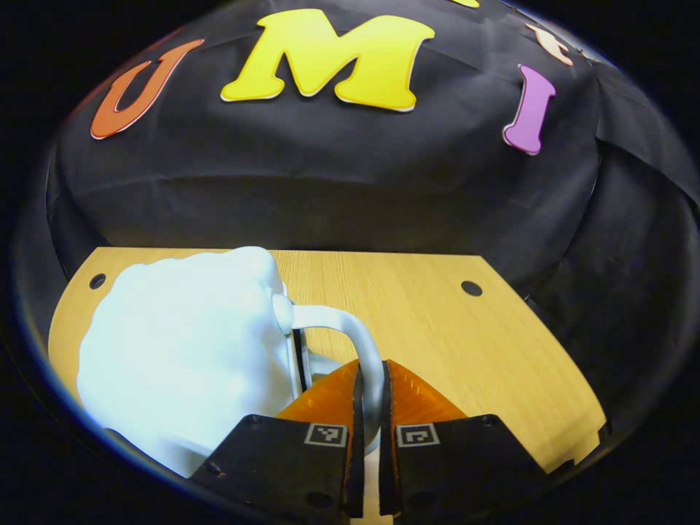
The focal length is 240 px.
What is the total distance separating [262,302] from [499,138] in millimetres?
569

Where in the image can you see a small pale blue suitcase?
(182, 350)

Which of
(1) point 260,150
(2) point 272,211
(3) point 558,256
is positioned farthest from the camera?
(3) point 558,256

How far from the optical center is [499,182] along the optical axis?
44.3cm

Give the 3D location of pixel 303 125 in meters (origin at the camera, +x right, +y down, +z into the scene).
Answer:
(-0.087, -0.262, 0.324)

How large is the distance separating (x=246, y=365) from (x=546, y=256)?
0.944 m

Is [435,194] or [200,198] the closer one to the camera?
[200,198]

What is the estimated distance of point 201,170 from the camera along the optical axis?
331mm

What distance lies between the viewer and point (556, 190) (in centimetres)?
46.6

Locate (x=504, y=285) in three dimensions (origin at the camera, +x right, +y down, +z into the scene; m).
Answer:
(0.396, 0.067, 0.495)

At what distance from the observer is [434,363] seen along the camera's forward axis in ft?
0.974

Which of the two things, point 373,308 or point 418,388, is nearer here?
point 418,388

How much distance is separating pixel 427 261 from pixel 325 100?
459 millimetres

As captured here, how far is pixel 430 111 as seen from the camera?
32.9 cm

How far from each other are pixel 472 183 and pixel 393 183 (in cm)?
19.3

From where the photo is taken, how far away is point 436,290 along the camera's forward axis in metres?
0.449

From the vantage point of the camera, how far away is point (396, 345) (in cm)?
32.2

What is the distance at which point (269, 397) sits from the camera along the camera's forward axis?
10.1 cm

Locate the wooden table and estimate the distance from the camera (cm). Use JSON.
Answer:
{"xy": [459, 328], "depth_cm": 36.2}
